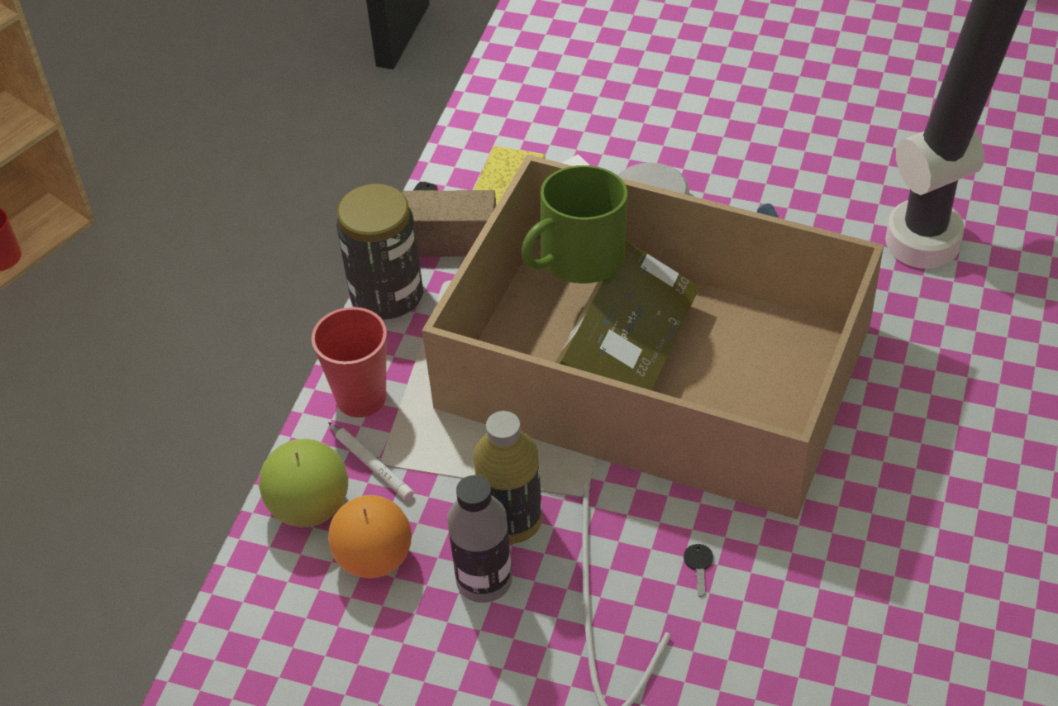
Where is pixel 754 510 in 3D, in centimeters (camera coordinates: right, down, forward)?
(21.4, 15.0, 157.1)

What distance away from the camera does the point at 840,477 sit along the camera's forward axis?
1591 mm

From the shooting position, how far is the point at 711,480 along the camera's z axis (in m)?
1.569

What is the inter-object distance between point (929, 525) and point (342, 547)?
54.8 centimetres

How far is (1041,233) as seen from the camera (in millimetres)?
1787

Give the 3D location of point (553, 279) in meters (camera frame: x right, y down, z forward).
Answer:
(0.026, -0.078, 1.769)

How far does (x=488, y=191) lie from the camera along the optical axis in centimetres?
178.7

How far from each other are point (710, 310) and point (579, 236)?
0.197m

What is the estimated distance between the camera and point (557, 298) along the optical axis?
1751 millimetres

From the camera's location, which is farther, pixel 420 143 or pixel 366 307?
pixel 420 143

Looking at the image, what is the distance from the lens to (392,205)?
5.481ft

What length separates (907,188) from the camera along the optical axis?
1.840m

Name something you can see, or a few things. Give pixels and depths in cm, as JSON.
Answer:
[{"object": "jar", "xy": [379, 250], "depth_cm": 166.2}, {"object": "box", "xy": [449, 219], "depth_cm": 176.2}]

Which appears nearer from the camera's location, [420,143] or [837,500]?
[837,500]

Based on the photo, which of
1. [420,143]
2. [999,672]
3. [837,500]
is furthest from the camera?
[420,143]

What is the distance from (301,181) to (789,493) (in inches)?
72.67

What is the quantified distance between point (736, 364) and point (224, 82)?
6.504ft

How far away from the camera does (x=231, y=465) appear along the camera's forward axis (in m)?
2.751
